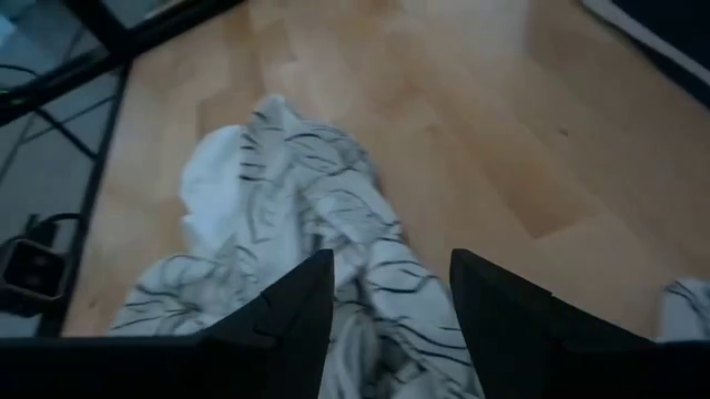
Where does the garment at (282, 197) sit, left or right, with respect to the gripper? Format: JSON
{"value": "left"}
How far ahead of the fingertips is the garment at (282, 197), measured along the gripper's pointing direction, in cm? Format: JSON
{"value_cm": 10.2}
